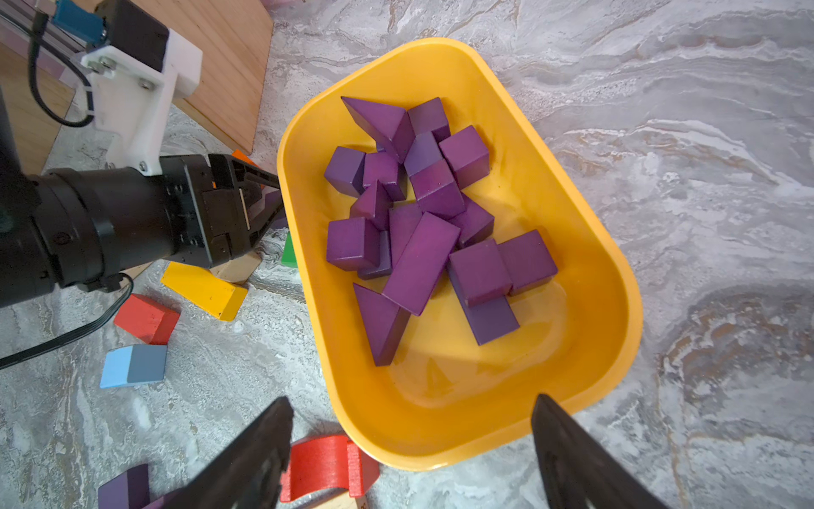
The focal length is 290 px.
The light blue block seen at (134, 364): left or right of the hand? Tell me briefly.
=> I'm going with left.
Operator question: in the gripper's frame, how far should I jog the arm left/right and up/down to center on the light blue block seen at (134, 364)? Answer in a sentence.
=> It's 0.235 metres left and 0.103 metres down in the gripper's frame.
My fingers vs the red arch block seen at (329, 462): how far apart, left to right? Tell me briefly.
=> Approximately 0.054 metres left.
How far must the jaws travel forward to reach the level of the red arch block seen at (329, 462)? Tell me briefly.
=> That'd be 0.051 metres.
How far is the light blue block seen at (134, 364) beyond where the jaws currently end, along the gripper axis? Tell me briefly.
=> Approx. 0.113 metres.
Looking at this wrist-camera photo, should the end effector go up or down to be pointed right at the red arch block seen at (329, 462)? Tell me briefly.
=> Shift down.
